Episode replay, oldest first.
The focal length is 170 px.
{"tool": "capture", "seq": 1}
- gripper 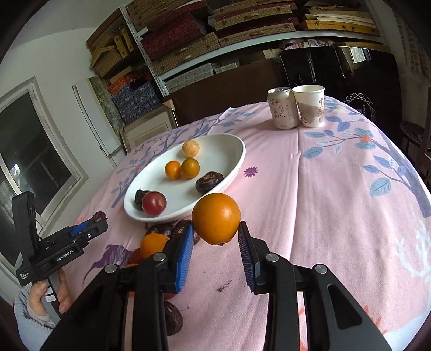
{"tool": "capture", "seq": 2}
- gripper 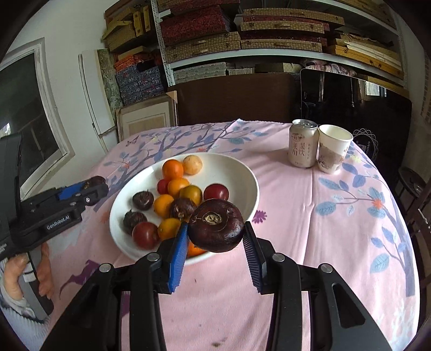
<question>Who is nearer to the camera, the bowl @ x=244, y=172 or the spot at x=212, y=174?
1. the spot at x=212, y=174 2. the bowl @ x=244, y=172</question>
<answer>2.</answer>
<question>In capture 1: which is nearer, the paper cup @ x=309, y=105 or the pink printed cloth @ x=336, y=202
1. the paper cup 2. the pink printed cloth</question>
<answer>2.</answer>
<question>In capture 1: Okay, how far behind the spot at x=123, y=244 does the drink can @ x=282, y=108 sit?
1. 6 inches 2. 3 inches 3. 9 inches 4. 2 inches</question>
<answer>4.</answer>
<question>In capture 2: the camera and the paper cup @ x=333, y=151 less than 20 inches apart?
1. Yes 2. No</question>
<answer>1.</answer>
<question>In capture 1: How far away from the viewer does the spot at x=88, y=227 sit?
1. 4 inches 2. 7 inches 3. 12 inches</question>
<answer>2.</answer>
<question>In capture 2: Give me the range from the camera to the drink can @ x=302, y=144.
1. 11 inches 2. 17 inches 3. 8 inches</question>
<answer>1.</answer>
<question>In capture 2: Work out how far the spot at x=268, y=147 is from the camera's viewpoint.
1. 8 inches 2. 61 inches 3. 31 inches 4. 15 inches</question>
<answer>4.</answer>
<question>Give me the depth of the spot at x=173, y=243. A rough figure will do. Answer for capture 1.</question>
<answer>4 inches.</answer>
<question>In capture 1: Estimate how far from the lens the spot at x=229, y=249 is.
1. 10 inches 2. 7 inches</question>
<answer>2.</answer>
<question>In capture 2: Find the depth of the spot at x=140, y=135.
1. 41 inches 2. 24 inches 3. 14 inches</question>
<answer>2.</answer>
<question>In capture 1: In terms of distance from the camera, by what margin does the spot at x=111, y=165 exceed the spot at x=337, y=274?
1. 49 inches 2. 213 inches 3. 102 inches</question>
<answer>1.</answer>
